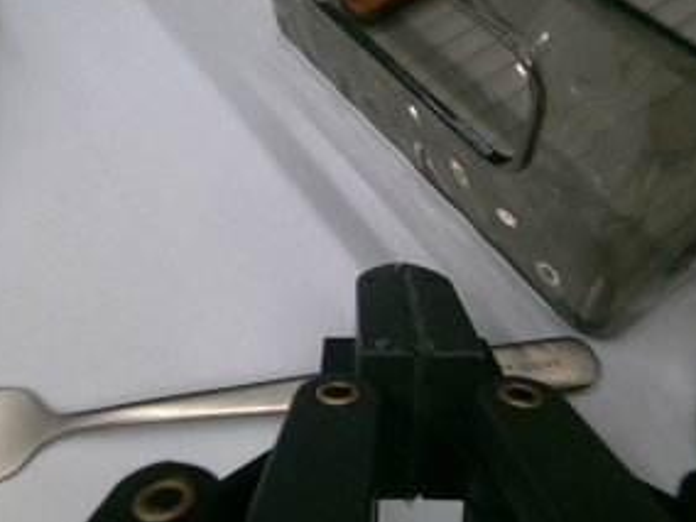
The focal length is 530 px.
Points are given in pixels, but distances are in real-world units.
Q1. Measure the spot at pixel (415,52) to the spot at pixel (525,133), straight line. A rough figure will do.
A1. around 9 cm

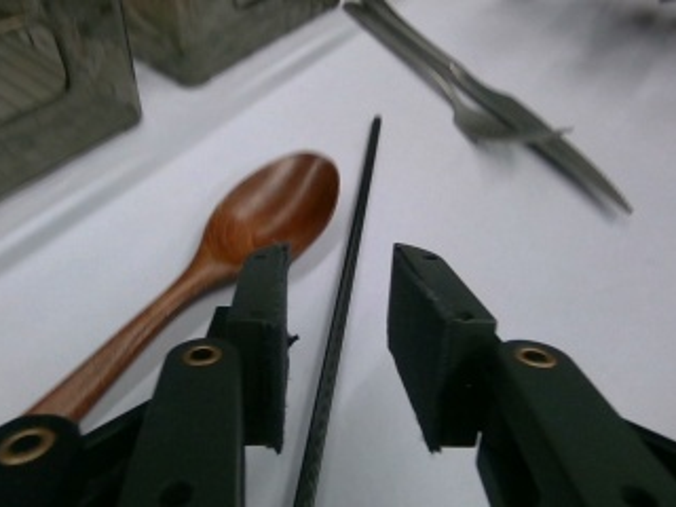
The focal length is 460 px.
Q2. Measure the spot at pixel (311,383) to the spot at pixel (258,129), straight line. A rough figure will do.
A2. around 13 cm

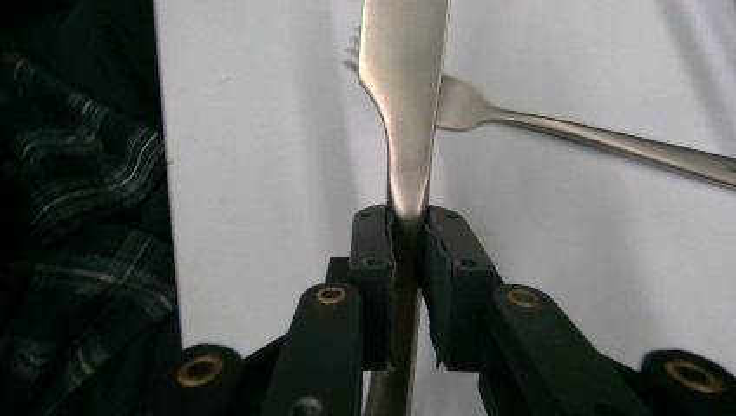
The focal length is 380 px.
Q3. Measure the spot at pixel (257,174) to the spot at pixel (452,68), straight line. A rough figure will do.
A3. around 10 cm

